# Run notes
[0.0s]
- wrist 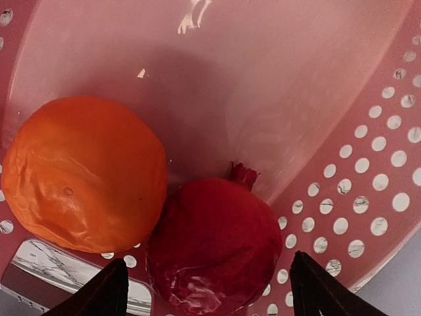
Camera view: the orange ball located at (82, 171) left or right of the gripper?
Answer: left
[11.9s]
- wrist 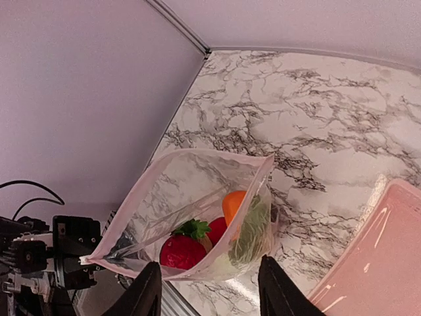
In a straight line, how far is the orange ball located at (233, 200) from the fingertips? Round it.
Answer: about 22 cm
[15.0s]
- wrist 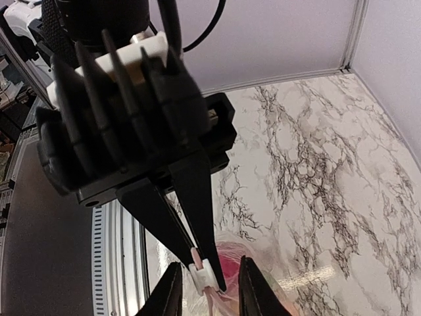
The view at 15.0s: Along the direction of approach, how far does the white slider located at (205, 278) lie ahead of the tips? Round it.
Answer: about 1 cm
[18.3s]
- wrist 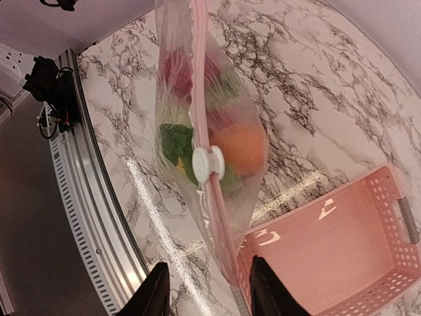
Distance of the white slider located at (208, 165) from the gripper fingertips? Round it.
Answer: about 5 cm
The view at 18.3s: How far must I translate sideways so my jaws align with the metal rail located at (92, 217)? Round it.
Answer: 23 cm left
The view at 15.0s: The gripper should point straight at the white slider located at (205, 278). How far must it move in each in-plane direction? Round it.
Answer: 0 cm left, then 2 cm down
